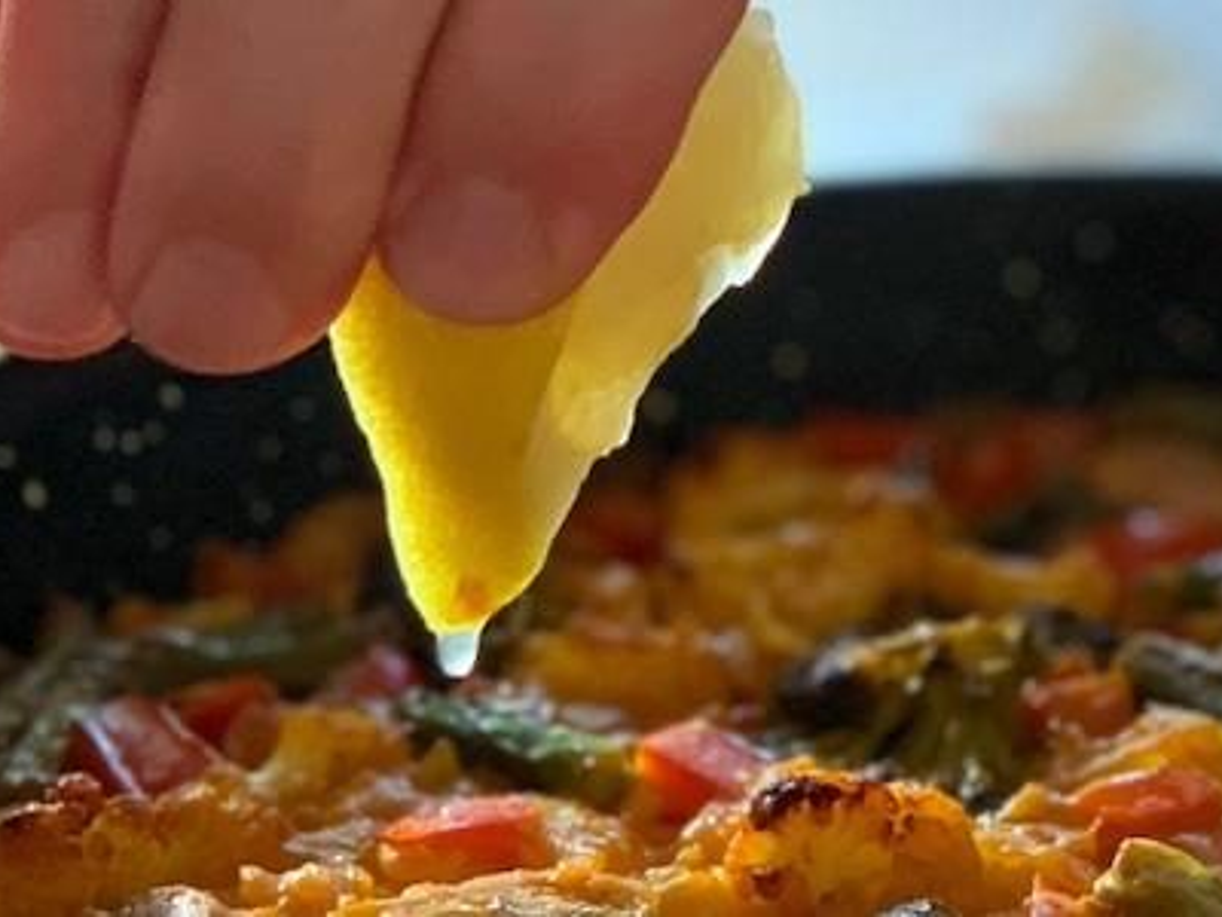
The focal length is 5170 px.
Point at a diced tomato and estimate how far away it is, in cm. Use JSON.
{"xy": [468, 835], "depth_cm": 54.3}
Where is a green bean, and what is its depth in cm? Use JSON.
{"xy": [248, 649], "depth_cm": 60.7}
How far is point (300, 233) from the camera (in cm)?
45.2
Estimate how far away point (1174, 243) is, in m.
0.696
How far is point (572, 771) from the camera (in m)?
0.569
